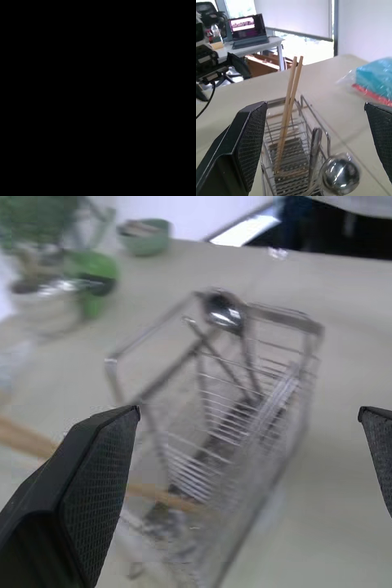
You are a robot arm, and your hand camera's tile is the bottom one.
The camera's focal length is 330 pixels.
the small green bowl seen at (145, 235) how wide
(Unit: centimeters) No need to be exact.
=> A gripper closing on the small green bowl seen at (145, 235) needs an opening of about 12 cm.
